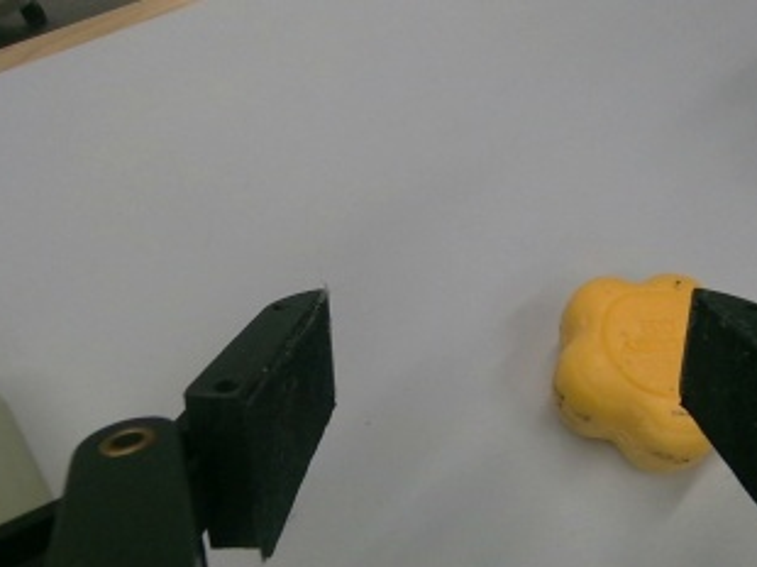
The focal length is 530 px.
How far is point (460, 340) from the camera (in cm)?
20.2
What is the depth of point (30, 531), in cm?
6.0
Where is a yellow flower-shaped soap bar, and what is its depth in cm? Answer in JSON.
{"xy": [626, 318], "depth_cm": 16.7}
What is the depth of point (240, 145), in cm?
26.7
